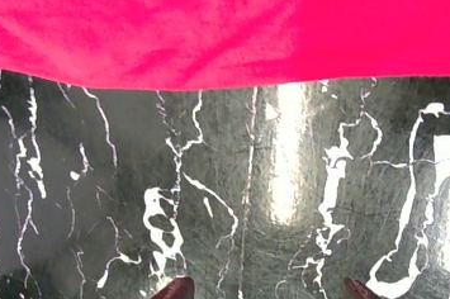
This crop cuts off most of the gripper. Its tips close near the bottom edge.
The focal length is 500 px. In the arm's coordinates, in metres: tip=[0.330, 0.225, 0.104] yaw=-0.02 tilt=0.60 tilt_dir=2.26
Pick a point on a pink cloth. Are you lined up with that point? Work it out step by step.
Pink cloth: at (141, 0)
Spot straight below the gripper: (351, 189)
Gap right in the image ≈ -0.099 m
Gap up in the image ≈ 0.080 m
Image right, in the arm's axes = (cos(yaw), sin(yaw)) = (cos(-0.02), sin(-0.02)) = (1.000, -0.020)
Image up, in the arm's axes = (-sin(yaw), cos(yaw)) = (0.020, 1.000)
Move = gap right × image right + gap up × image up = -0.099 × (1.000, -0.020) + 0.080 × (0.020, 1.000) = (-0.097, 0.082) m
Target = tip + move = (0.330, 0.225) + (-0.097, 0.082) = (0.233, 0.307) m
Length of the move = √((-0.097)² + 0.082²) = 0.127 m
Lined up (within 0.02 m)? 0.127 ≥ 0.02, so no
